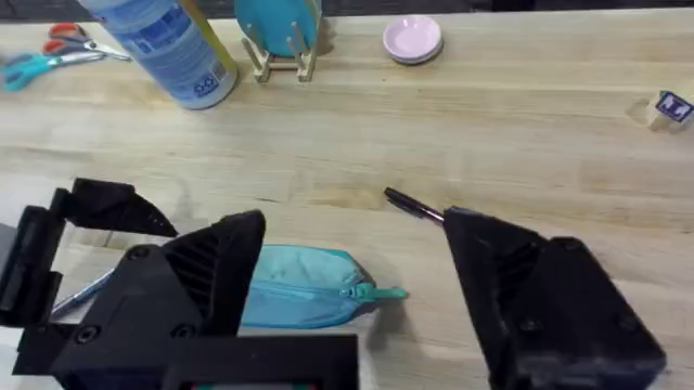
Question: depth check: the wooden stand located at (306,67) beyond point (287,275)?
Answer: Yes

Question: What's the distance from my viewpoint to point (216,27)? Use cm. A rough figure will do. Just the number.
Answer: 66

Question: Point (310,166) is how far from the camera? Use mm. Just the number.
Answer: 515

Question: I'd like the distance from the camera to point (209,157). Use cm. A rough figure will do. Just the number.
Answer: 55

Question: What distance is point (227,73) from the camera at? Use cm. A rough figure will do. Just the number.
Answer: 58

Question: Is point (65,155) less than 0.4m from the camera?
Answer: No

